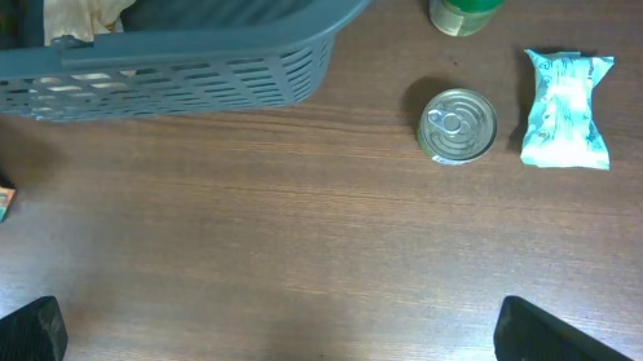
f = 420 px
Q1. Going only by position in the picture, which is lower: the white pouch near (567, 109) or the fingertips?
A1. In the picture, the fingertips appear lower than the white pouch near (567, 109).

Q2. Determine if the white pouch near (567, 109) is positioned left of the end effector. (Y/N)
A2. N

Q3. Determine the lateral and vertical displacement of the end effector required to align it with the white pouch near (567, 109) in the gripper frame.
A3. Move the gripper 0.283 meters to the right and 0.052 meters down.

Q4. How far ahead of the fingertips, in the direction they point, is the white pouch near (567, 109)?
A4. Something like 0.332 meters.

